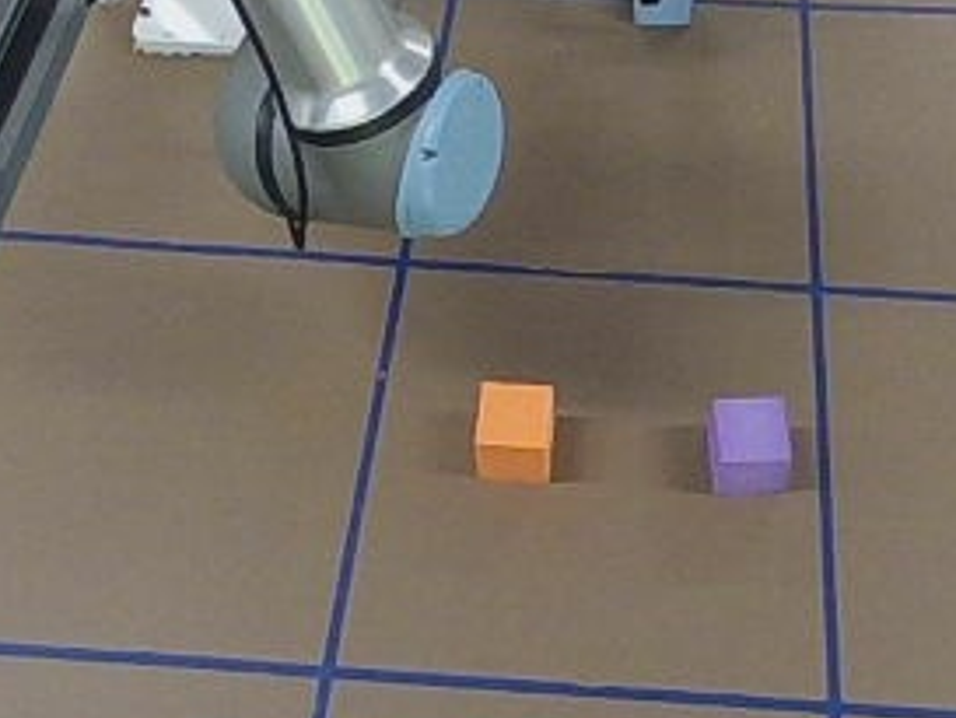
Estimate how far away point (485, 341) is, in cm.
119.6
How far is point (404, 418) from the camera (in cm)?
115.1
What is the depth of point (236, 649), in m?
1.030
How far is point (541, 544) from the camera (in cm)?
108.3
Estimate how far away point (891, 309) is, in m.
1.223
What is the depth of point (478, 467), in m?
1.109
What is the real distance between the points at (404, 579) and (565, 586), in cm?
13.3
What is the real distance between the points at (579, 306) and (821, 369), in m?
0.232
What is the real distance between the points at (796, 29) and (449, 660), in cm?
80.2
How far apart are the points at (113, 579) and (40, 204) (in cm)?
42.5
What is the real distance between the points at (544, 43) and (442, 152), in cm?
60.6
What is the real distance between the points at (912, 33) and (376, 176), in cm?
80.1
